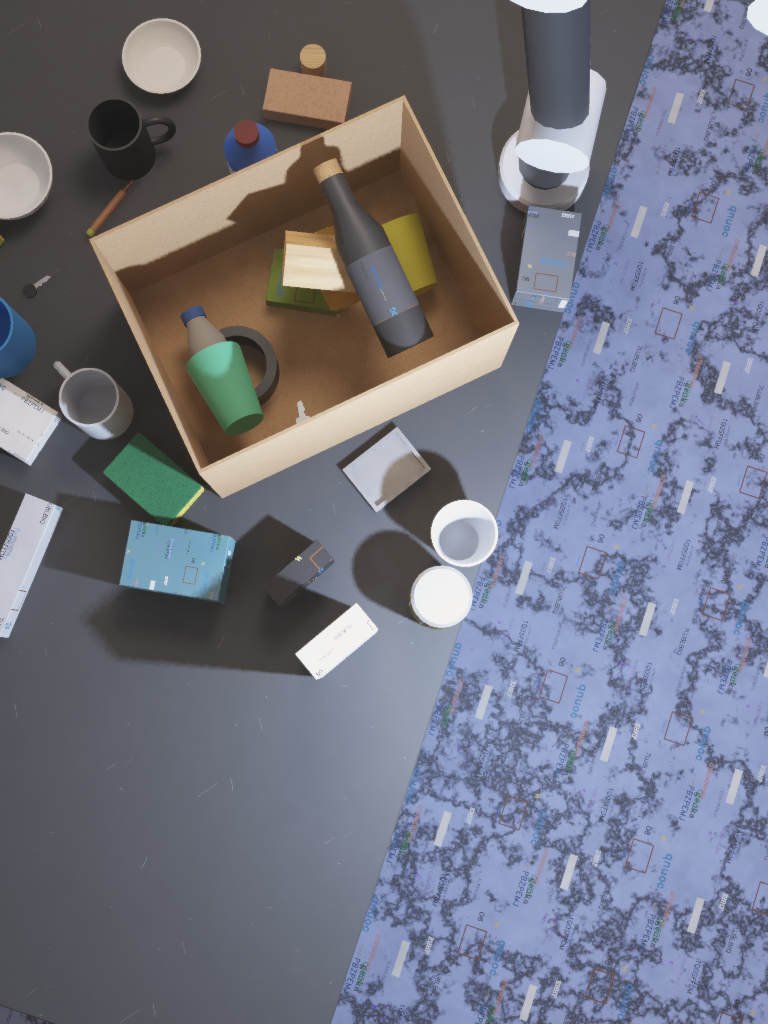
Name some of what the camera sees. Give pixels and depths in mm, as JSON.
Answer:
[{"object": "box", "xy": [336, 642], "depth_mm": 1443}]

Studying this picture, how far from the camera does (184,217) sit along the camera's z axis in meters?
1.519

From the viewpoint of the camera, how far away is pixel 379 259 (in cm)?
145.7

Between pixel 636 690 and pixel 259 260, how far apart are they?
44.81 inches

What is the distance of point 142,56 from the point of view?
171.2cm

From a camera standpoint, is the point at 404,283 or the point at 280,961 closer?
the point at 404,283

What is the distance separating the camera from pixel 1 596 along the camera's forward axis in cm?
159.7

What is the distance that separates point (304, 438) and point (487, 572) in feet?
3.069

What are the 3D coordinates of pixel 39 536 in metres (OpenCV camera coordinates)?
(-0.431, 0.031, 1.605)

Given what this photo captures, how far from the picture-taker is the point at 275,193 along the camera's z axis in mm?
1578

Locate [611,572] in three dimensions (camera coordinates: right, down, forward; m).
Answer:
(0.424, 0.113, 2.390)

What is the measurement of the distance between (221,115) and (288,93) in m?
0.098

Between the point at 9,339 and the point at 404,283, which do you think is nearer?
the point at 404,283

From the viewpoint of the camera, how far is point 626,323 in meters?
2.445

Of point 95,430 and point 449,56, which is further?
point 449,56

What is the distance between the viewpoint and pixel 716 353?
243.9cm

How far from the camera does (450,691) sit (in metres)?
2.363

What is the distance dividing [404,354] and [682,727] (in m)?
1.052
